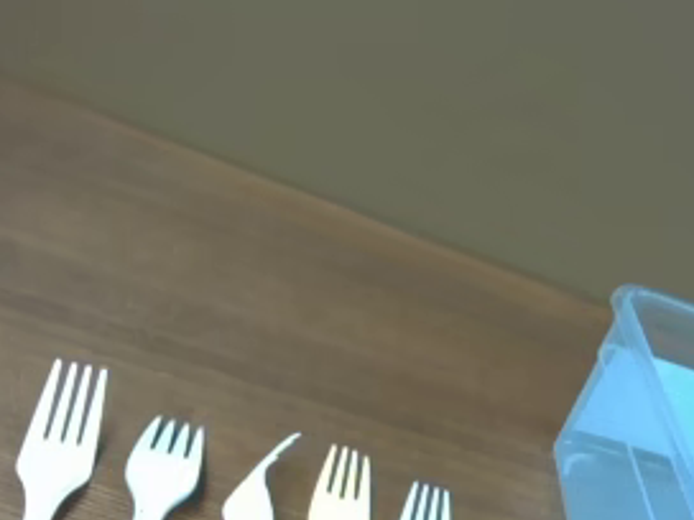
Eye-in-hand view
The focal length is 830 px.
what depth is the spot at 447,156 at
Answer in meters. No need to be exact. about 0.61 meters
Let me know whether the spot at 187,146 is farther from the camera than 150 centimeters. no
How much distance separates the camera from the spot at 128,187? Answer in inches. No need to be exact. about 22 inches
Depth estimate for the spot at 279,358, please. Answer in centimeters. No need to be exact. about 44 centimeters
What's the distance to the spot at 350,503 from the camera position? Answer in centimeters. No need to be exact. about 35 centimeters
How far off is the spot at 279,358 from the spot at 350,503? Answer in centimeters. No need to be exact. about 11 centimeters
